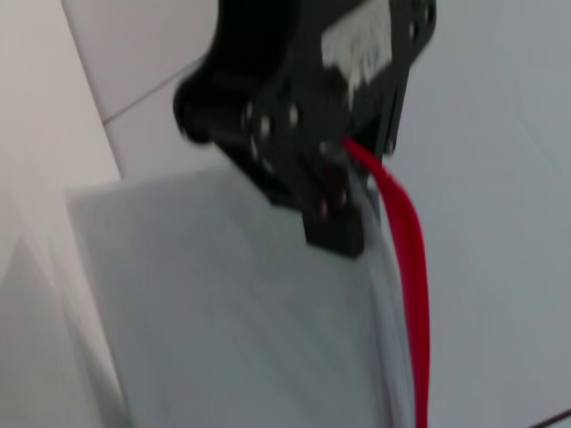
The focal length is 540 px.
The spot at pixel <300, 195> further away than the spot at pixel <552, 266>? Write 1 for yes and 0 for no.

0

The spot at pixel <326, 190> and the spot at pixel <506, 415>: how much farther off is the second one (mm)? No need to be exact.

170 millimeters

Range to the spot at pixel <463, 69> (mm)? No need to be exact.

412 millimeters

